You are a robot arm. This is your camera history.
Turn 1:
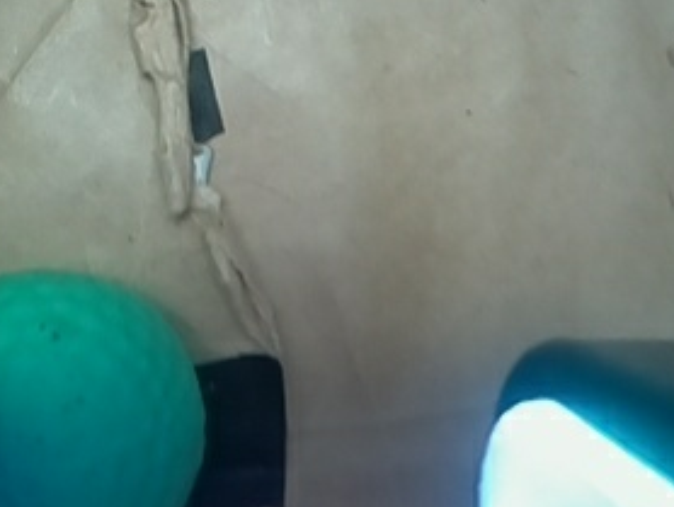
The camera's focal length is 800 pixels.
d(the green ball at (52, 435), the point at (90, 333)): 1.3 cm
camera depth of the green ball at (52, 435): 9.5 cm
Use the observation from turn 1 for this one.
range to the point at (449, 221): 13.6 cm
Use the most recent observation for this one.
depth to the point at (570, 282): 14.1 cm
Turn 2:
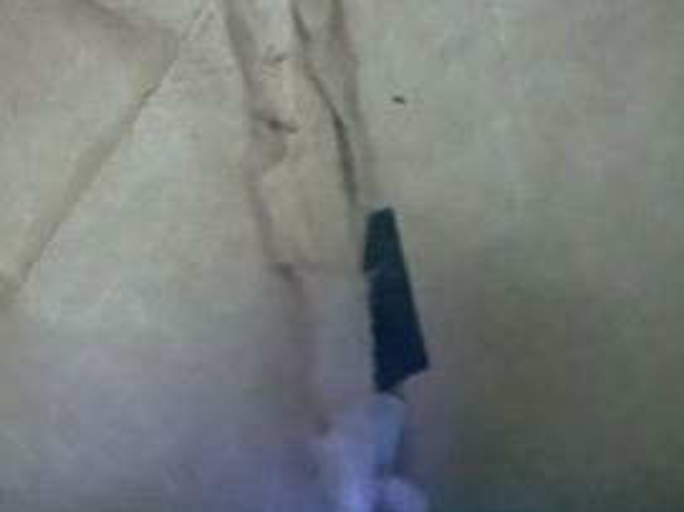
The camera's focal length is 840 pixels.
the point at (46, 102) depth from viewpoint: 6.9 cm
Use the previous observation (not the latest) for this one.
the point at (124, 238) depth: 12.7 cm
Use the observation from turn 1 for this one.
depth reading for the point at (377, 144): 13.2 cm
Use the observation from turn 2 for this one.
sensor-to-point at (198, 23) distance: 6.9 cm
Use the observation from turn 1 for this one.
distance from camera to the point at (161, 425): 10.2 cm
